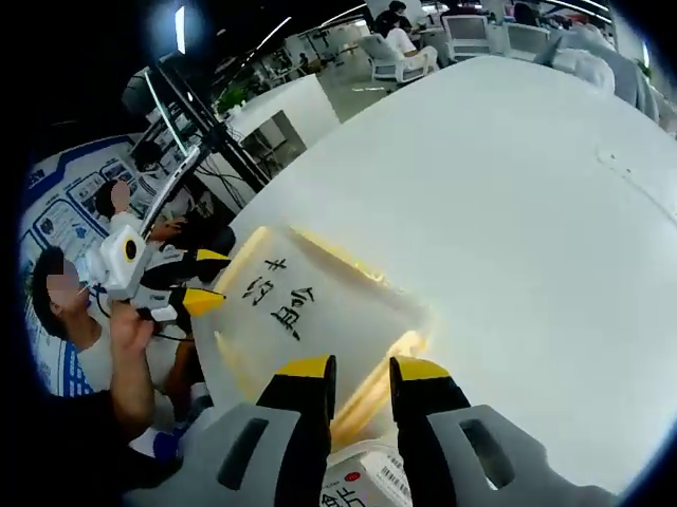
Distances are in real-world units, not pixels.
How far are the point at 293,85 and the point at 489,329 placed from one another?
1.943 meters

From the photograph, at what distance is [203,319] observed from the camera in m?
0.269

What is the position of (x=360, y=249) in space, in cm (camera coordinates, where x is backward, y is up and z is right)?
(-22.5, 0.8, 0.0)

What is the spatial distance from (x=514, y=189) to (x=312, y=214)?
245 millimetres

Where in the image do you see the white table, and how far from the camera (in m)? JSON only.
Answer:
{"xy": [550, 222], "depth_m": 0.156}

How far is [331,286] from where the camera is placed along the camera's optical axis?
8.41 inches

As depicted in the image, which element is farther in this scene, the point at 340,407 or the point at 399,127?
the point at 399,127

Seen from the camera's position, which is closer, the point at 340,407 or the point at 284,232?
the point at 340,407

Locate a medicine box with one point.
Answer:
(365, 488)

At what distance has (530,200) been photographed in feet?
0.577

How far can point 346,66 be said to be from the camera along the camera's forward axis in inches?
131.50

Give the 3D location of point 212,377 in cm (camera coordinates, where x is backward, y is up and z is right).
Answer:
(-21.1, -15.4, -19.1)

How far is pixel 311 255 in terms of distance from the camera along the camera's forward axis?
0.242 metres

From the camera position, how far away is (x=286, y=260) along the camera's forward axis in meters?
0.256

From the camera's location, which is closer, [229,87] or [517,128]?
[517,128]

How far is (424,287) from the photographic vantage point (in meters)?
0.179

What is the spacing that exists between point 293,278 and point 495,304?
7.84 inches

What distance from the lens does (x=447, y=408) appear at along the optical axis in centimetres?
6.2

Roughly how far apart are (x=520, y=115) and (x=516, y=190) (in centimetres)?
20.5
